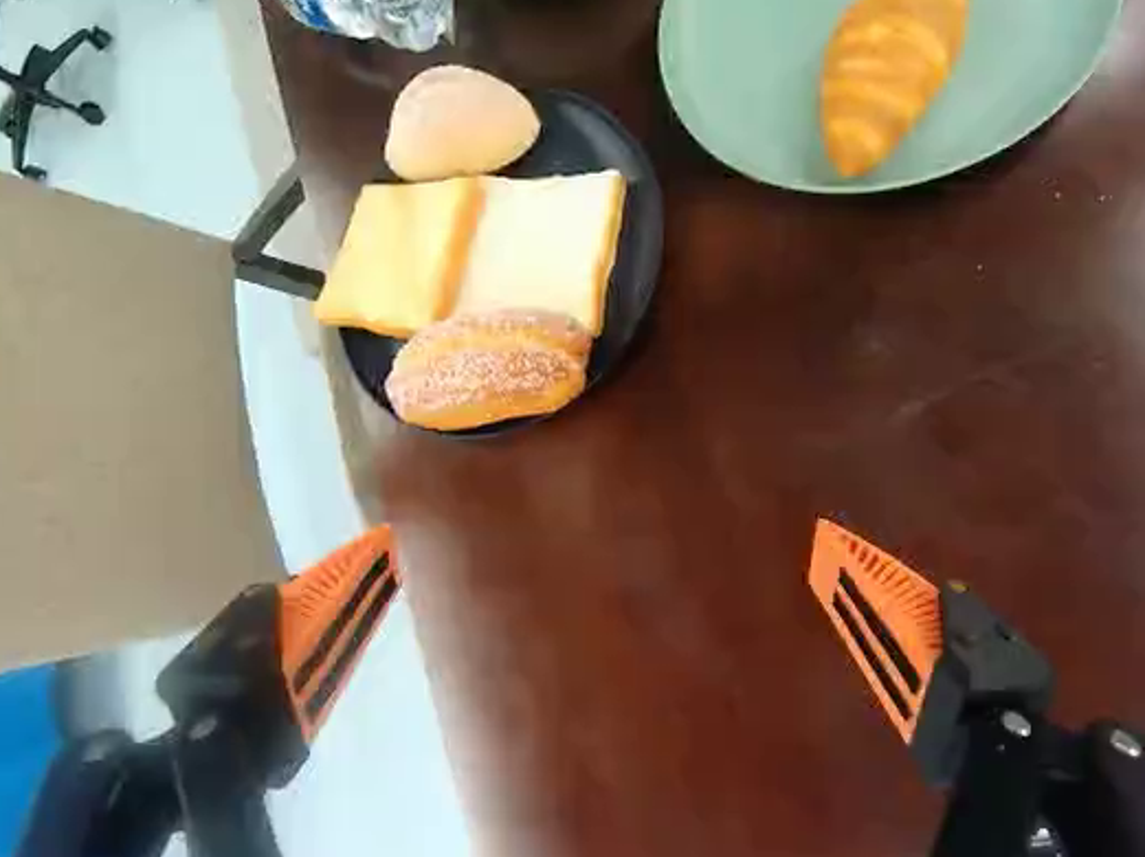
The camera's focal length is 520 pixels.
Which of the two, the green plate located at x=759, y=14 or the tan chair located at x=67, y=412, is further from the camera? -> The tan chair, I'd say.
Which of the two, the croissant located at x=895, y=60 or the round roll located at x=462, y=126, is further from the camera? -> The round roll, I'd say.
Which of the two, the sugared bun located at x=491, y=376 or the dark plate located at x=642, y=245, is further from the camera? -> The dark plate, I'd say.
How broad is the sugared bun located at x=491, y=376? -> 6.1 cm, roughly.
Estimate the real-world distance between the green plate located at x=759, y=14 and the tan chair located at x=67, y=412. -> Roughly 64.6 cm in a straight line.
